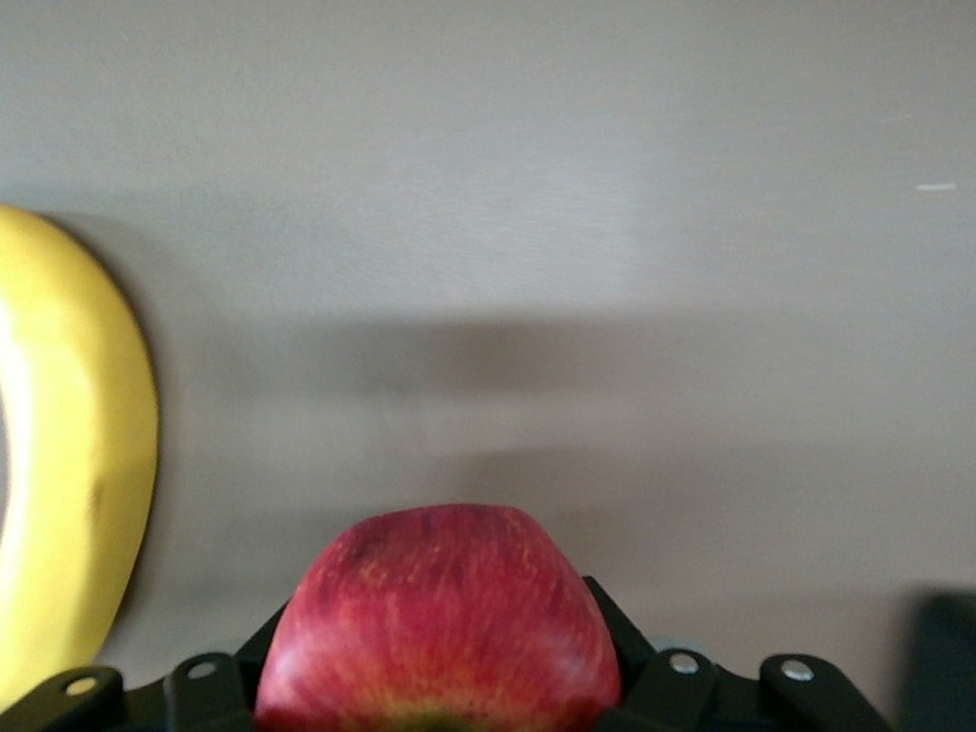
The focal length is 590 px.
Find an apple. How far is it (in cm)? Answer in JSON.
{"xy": [439, 612], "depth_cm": 9.5}
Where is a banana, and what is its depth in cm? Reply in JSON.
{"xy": [69, 459], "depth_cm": 18.5}
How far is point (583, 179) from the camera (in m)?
0.21
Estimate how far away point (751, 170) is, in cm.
20.7
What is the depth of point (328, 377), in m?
0.22
